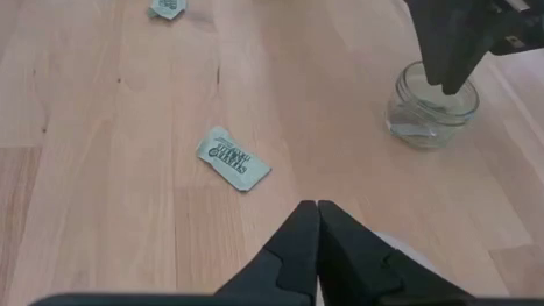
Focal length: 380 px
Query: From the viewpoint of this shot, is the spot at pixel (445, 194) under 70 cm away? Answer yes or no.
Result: Yes
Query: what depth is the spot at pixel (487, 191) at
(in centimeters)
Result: 32.7 cm
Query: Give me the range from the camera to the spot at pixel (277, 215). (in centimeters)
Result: 27.7 cm
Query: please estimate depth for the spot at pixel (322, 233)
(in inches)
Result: 3.4 in
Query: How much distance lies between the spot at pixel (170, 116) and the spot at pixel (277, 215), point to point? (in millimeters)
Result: 125 mm
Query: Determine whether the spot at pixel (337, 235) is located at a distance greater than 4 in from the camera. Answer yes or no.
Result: No
